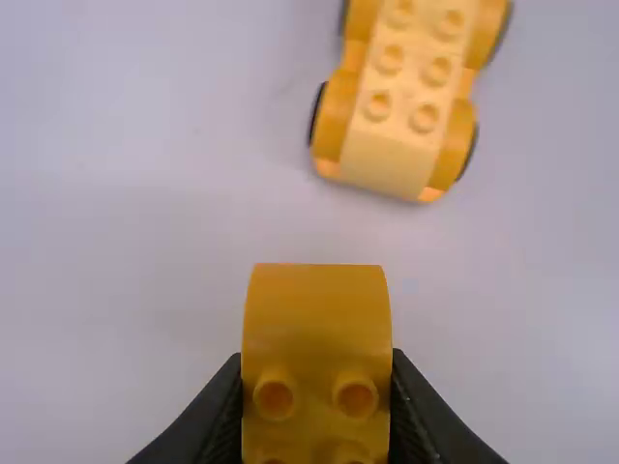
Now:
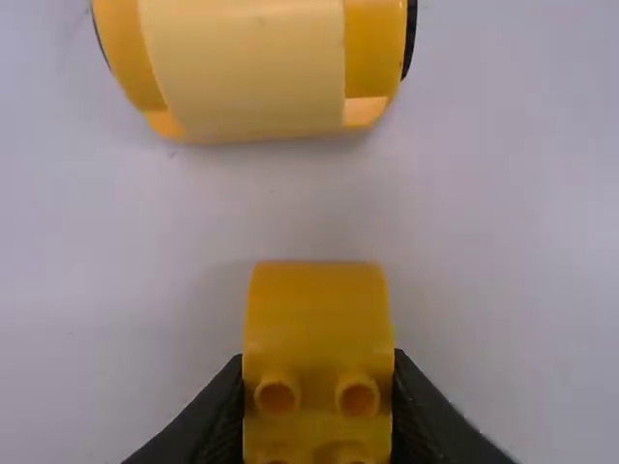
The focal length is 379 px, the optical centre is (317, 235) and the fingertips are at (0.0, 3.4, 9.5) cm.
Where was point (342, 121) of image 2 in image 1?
[418, 196]
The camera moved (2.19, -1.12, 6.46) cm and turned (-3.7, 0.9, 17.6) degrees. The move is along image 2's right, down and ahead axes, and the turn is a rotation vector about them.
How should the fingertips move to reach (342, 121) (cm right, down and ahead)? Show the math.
Match in image 1: (418, 196)
Lens distortion: small
Corrected for the turn = (418, 196) rotated by (3.7, -0.9, -17.6) degrees = (392, 143)
Shift in x = 392 - 342 = 50 px
Pixels from centre = 392 - 317 = 75 px
Depth = (focal length * move right - pixels from centre * move ahead) / shift = (379 * 2.19 - 75 * 6.46) / 50 = (830.01 - 484.5) / 50 = 345.51 / 50 = 6.9 cm
Right of the camera = (x - centre x) * depth / focal length = (342 - 317) * 6.9 / 379 = 0.5 cm
Down from the camera = (y - centre y) * depth / focal length = (121 - 235) * 6.9 / 379 = -2.1 cm
Offset = (right, down, depth) - fingertips = (0.5, -2.1, 6.9) - (0.0, 3.4, 9.5) = (0.5, -5.5, -2.6) cm
Would the fingertips close on that exact spot? no
